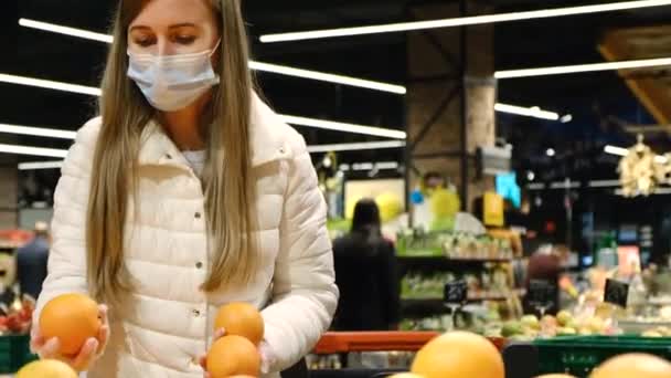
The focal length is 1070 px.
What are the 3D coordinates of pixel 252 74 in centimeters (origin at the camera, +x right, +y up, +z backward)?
(-16, 22, -204)

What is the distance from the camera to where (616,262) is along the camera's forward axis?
1042 centimetres

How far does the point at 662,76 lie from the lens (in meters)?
11.8

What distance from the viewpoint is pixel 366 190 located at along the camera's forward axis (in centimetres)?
1540

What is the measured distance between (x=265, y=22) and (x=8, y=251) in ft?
18.3

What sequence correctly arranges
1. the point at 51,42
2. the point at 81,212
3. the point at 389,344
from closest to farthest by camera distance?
1. the point at 81,212
2. the point at 389,344
3. the point at 51,42

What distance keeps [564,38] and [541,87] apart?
4265mm

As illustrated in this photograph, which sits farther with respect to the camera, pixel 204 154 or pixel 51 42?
pixel 51 42

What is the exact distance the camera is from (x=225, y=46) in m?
1.85

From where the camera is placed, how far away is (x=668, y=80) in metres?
11.9

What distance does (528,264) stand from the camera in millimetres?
12609

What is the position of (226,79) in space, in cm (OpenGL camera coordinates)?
(-19, 19, -186)

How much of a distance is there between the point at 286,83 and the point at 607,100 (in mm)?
6364

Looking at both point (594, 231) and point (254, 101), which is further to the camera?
point (594, 231)

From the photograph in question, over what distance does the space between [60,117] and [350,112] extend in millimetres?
5818

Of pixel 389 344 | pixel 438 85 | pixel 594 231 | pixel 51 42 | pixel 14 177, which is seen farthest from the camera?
pixel 594 231

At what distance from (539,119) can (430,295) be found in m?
14.1

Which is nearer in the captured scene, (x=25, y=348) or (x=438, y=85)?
(x=25, y=348)

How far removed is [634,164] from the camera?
1009 cm

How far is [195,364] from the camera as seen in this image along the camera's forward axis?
1.81 m

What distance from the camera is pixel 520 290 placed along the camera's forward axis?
452 inches

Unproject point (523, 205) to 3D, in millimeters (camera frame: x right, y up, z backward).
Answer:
(3782, -322, -21578)

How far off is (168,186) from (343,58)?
616 inches
